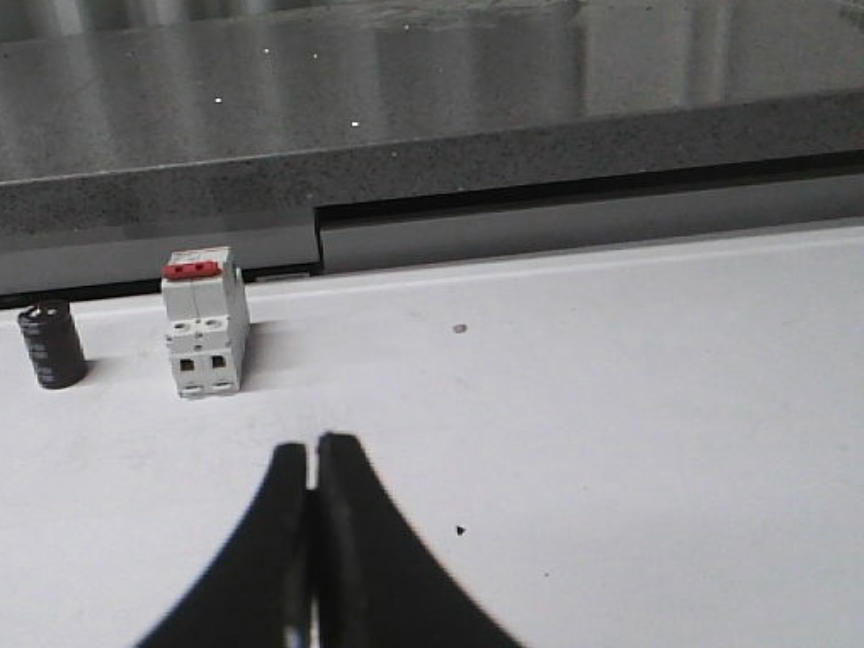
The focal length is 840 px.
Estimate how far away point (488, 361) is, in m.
0.47
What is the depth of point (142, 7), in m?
1.04
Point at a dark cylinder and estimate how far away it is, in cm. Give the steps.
Position in the image: (45, 324)
Edges: (40, 304), (65, 387)
Span in pixels = sqrt((65 - 40)^2 + (387 - 304)^2) = 87 px
Real span ≈ 5.2 cm
Distance from the camera = focal length * real span / span in pixels = 840 * 5.2 / 87 = 50.2 cm
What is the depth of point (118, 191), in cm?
55.3
